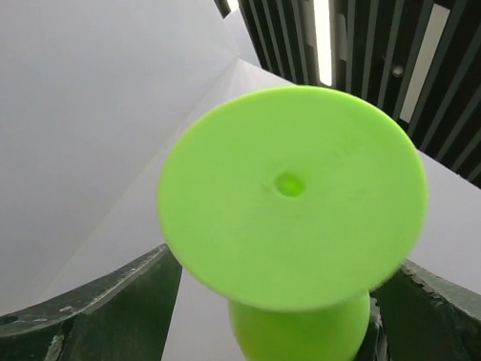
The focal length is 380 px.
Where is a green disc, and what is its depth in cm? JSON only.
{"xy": [293, 187], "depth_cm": 10.2}
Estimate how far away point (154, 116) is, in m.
0.91
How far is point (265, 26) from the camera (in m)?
3.10
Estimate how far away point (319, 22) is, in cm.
258.2
